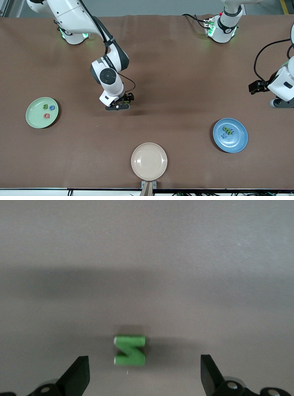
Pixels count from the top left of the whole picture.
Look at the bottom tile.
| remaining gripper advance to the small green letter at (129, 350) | 2 centimetres |
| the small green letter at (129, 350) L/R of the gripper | left |
